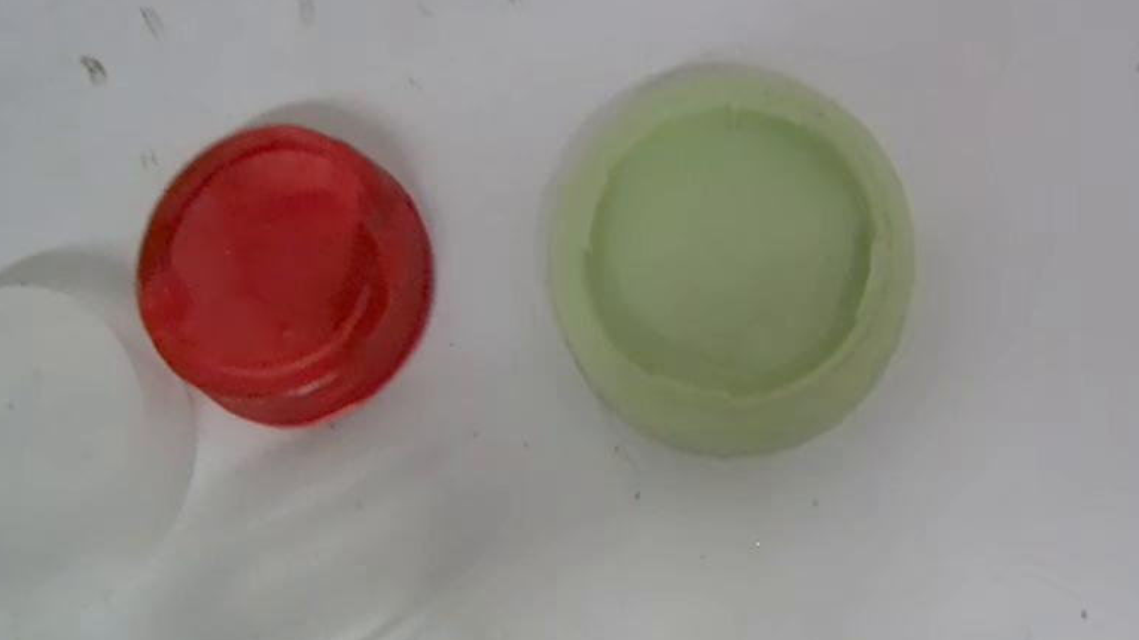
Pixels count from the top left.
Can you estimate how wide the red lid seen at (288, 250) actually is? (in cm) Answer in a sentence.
It measures about 6.4cm.
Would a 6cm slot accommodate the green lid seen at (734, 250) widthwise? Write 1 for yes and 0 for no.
0
